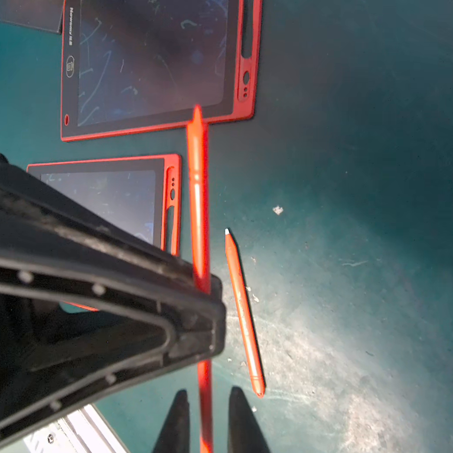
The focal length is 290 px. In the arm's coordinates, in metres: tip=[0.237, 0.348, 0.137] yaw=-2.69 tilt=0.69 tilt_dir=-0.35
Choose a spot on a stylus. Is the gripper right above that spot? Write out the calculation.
Stylus: pixel (243, 313)
Going straight down, the gripper lands at: (293, 324)
Gap right in the image ≈ -0.035 m
Gap up in the image ≈ 0.005 m
Image right, in the arm's axes = (cos(yaw), sin(yaw)) = (cos(-2.69), sin(-2.69)) = (-0.900, -0.436)
Image up, in the arm's axes = (-sin(yaw), cos(yaw)) = (0.436, -0.900)
Move = gap right × image right + gap up × image up = -0.035 × (-0.900, -0.436) + 0.005 × (0.436, -0.900) = (0.034, 0.011) m
Target = tip + move = (0.237, 0.348) + (0.034, 0.011) = (0.271, 0.359) m
Length of the move = √(0.034² + 0.011²) = 0.036 m
Lined up (within 0.02 m)? 0.036 ≥ 0.02, so no
